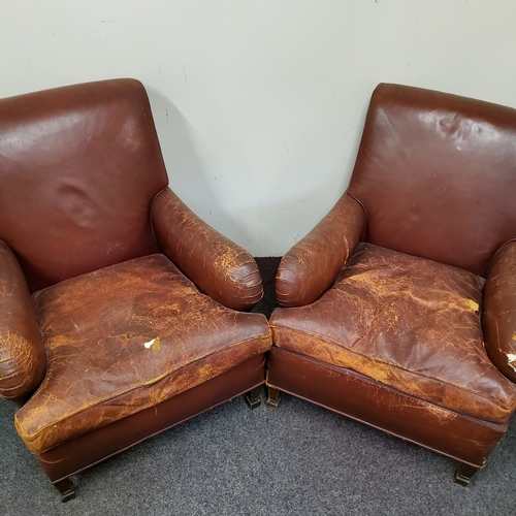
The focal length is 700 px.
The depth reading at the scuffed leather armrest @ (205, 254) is six feet.
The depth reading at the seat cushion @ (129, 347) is five feet.
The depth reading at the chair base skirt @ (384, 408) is six feet.
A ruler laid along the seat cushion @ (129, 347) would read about two feet.
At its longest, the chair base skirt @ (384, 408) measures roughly two feet.
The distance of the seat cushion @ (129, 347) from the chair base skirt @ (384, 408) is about two feet.
